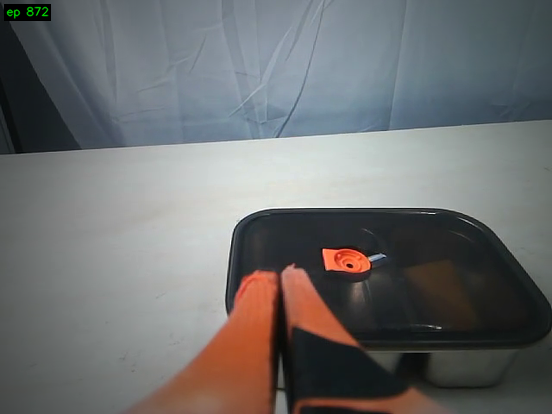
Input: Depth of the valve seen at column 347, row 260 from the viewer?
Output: ~13.2 inches
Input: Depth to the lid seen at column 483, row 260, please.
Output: ~13.9 inches
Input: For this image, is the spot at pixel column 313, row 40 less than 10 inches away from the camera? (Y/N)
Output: N
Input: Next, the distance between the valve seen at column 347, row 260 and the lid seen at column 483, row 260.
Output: ~4.6 inches
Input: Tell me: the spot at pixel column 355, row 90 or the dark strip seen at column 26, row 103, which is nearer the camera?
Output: the spot at pixel column 355, row 90
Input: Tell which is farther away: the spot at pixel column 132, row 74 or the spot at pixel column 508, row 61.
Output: the spot at pixel column 508, row 61
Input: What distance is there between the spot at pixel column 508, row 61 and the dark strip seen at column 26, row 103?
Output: ~36.9 inches
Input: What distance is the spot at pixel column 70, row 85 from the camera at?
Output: ~26.7 inches
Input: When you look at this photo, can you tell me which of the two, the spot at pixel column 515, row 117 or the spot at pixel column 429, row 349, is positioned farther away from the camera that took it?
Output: the spot at pixel column 515, row 117
